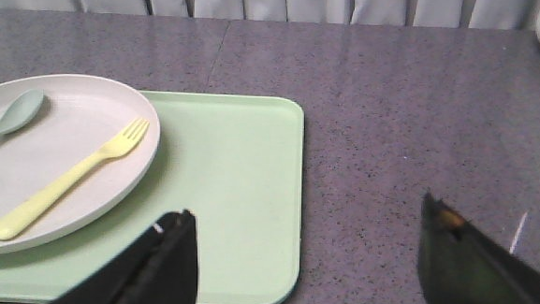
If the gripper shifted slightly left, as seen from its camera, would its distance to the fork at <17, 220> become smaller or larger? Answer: smaller
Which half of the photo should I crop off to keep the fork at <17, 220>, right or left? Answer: right
